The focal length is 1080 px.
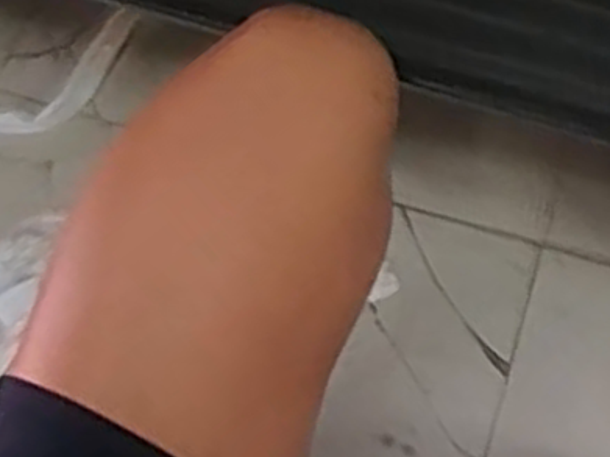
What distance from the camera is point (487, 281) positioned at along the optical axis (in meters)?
1.035

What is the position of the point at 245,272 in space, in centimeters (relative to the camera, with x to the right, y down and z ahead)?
(-3.1, 2.3, 57.4)

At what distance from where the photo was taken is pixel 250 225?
0.572 m

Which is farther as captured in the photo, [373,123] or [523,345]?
[523,345]

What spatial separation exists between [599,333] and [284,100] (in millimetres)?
571

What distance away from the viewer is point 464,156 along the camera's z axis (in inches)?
43.88

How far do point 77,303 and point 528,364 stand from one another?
0.535 m

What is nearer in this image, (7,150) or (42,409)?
(42,409)

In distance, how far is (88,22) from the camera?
1193 mm

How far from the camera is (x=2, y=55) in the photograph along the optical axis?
3.914 ft

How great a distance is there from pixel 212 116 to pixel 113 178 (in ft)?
0.224

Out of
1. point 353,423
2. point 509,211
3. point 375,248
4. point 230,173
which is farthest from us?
point 509,211

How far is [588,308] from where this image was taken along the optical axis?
1.048 m

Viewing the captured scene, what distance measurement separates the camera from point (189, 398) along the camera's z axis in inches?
22.77

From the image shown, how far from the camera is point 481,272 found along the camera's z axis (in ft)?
3.411

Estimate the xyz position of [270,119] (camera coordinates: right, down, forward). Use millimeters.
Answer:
(-18, -58, 570)

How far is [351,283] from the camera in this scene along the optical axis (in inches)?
24.55

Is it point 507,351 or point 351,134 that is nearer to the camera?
point 351,134

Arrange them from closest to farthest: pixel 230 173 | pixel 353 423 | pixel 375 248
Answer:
pixel 230 173, pixel 375 248, pixel 353 423

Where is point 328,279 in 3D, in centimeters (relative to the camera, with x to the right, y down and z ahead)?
(1.3, 2.9, 60.5)

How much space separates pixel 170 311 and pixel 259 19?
0.593 ft

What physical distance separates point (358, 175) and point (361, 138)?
0.021 meters

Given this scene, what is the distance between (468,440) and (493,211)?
24.4 cm
